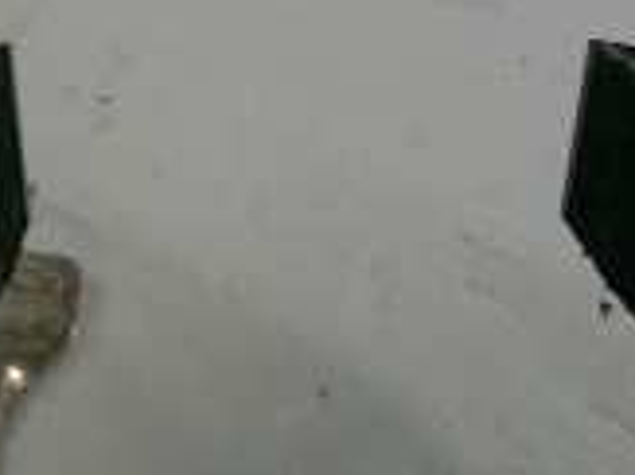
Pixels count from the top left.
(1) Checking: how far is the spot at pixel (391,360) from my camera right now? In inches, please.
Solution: 6.0 inches.
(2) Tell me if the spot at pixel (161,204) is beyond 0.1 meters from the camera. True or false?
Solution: True.
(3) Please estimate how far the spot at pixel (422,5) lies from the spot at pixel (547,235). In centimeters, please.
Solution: 6.9 centimeters.
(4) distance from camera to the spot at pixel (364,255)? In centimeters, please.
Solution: 16.5 centimeters.
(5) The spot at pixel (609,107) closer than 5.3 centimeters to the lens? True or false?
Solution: False.
